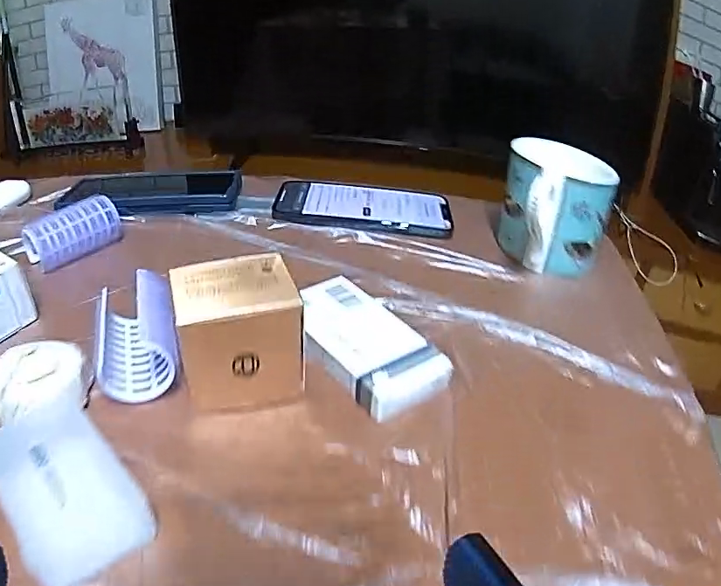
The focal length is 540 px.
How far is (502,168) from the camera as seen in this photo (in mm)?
1404

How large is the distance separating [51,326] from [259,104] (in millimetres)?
1115

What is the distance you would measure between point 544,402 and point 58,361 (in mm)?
259

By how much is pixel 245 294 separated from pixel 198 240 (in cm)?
17.2

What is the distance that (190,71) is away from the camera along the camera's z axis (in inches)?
48.69

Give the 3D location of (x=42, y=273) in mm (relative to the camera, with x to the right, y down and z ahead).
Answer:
(-229, -22, 347)

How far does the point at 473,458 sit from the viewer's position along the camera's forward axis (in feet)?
0.800

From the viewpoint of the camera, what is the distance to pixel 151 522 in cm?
18.6

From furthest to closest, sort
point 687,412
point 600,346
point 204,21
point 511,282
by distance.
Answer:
point 204,21
point 511,282
point 600,346
point 687,412

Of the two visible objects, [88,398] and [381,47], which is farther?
[381,47]

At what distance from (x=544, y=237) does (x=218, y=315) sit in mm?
255

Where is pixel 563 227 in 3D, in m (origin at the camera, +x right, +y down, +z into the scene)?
(0.148, -0.052, 0.372)

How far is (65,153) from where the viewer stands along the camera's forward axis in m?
1.422

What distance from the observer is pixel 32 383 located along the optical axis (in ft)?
0.720

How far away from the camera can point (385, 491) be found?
224 millimetres

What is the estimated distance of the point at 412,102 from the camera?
1284 millimetres

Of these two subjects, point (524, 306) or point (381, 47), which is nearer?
point (524, 306)

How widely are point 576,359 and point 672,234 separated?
4.172ft

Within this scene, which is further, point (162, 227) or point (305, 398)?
point (162, 227)

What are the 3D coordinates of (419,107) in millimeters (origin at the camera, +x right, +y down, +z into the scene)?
(164, -462, 1291)

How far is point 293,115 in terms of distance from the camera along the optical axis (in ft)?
4.313

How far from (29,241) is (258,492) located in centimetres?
26.7

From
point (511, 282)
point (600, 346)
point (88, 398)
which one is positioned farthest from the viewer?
point (511, 282)
